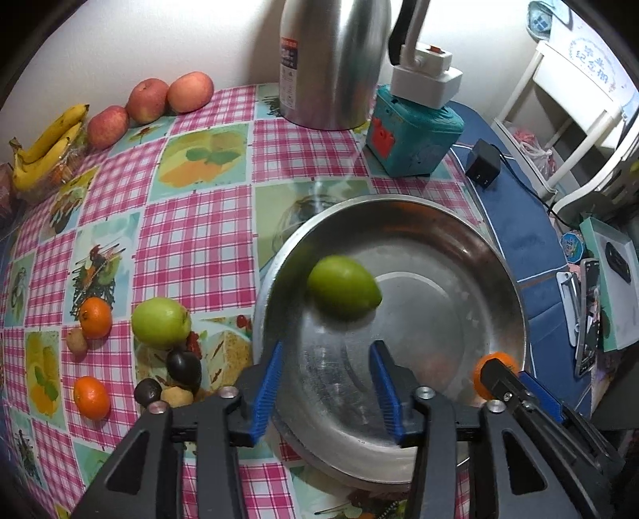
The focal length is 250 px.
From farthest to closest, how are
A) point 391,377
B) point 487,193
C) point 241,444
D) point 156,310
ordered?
1. point 487,193
2. point 156,310
3. point 391,377
4. point 241,444

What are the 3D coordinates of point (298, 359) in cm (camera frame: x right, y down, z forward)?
(-1.8, 5.7, 17.2)

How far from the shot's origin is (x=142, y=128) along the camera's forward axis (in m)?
0.255

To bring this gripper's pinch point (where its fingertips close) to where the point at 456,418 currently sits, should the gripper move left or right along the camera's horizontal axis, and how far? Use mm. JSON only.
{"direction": "right", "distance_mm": 46}

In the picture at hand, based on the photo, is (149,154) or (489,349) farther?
(149,154)

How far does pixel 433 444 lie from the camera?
52 millimetres

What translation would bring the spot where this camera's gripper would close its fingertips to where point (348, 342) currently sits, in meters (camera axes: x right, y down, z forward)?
(0.019, 0.012, 0.054)

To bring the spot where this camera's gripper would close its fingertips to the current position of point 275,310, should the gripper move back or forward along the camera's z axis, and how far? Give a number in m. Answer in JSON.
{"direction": "forward", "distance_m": 0.031}

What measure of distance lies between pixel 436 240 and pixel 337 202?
0.101 metres

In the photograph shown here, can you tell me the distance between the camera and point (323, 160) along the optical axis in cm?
24.4

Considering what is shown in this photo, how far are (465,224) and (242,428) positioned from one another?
8.90 inches

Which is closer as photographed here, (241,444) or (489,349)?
(241,444)

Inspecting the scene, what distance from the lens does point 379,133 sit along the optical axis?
0.222 m

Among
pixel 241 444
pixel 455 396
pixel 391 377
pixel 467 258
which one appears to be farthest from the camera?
pixel 467 258

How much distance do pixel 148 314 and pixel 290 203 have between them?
155 mm

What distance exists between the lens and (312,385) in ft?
0.551

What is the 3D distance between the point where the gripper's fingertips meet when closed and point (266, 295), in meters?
0.052

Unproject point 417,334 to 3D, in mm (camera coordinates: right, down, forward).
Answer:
(79, 44, 191)

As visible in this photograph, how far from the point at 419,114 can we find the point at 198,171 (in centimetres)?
23.0

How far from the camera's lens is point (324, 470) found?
12.1cm

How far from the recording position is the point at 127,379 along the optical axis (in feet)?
0.491

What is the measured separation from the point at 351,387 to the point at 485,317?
144 mm

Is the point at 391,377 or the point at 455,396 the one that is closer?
the point at 391,377

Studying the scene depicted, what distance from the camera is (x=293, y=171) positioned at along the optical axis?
9.21 inches

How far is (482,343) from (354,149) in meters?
0.249

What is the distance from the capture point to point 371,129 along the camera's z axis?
23.4cm

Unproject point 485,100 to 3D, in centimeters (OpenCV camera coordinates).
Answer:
(37.1, -41.4, 35.2)
